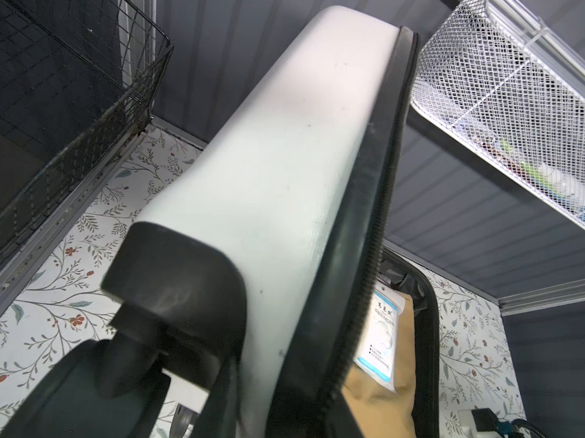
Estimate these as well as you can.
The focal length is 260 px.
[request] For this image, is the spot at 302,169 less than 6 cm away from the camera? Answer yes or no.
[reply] No
